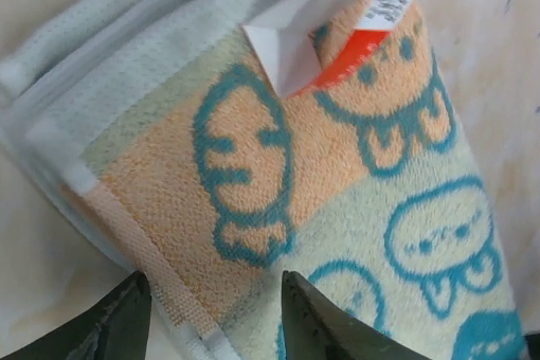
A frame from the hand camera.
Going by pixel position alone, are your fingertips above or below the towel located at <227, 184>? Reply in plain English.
The fingertips appear below the towel located at <227, 184> in the picture.
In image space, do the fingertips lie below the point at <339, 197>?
Yes.
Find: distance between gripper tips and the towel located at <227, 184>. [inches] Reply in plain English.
About 1.3 inches from the towel located at <227, 184>.
